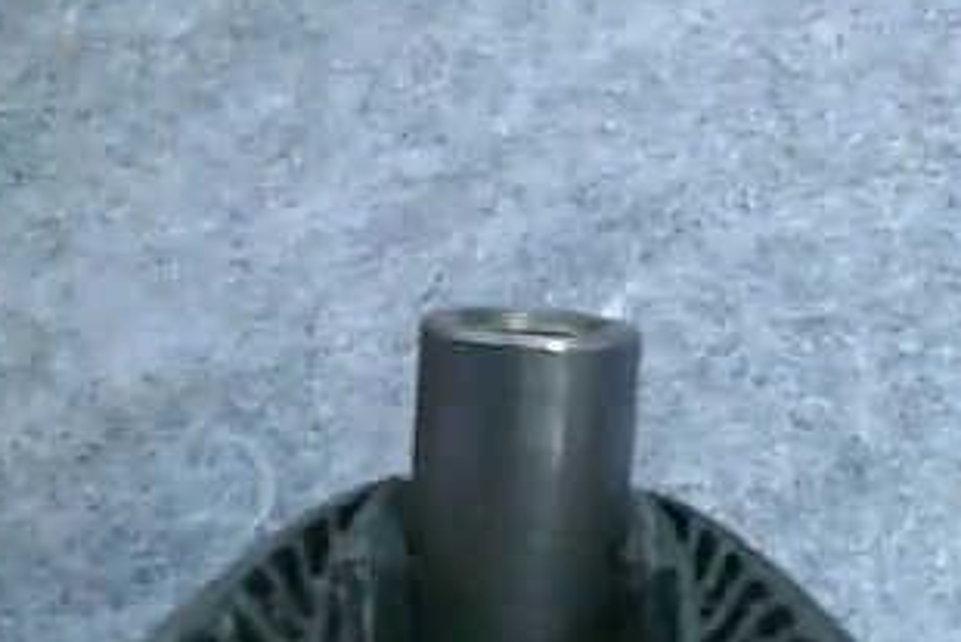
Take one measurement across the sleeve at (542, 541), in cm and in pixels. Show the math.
Physical size ≈ 1.7 cm
Edge pixels: (409, 532), (619, 547)
Size in the image = √((619 − 409)² + (547 − 532)²) = 211 px
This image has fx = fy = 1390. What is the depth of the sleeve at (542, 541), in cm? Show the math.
Distance from the camera = focal length × physical size / size in the image = 1390 × 1.7 / 211 = 11.2 cm
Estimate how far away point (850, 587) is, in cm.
18.9
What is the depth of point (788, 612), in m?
0.108
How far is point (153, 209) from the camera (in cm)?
21.7
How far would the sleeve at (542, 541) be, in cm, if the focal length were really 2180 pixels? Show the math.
Distance from the camera = focal length × physical size / size in the image = 2180 × 1.7 / 211 = 17.6 cm
